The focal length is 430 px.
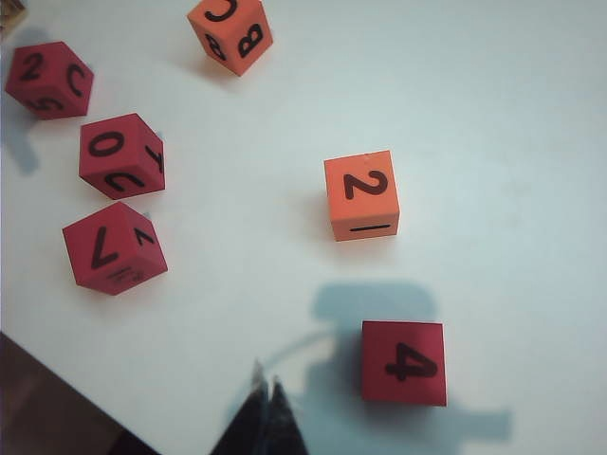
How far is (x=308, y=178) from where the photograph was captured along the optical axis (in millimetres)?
381

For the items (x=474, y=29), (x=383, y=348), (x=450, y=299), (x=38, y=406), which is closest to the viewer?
(x=383, y=348)

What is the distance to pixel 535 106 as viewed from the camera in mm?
372

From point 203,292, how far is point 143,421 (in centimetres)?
10.6

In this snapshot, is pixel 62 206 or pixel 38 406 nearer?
pixel 62 206

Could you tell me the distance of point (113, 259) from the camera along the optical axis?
0.325m

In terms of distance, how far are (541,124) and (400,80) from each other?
0.126 meters

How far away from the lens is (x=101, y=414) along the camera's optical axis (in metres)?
1.090

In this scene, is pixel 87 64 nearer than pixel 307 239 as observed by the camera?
No

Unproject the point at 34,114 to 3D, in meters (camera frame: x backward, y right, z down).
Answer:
(-0.436, -0.276, -0.113)

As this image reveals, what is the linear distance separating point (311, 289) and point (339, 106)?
17.3 cm

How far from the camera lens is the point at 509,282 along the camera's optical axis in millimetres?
328

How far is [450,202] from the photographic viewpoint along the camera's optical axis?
35.5 centimetres

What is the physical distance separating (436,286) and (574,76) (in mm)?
224

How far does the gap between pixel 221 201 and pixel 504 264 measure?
0.240m

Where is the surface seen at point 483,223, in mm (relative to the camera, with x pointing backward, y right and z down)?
(-345, 139, -2)

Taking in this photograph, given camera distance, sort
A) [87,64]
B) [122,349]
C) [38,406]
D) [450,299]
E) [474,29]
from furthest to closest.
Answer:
[38,406], [87,64], [474,29], [122,349], [450,299]

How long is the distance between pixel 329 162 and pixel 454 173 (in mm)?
113

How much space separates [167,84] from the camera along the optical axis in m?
0.439

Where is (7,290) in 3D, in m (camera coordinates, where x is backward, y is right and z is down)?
(-0.387, -0.270, 0.058)

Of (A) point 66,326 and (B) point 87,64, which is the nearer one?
(A) point 66,326

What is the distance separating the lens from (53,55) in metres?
0.404

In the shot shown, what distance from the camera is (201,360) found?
34.2 cm
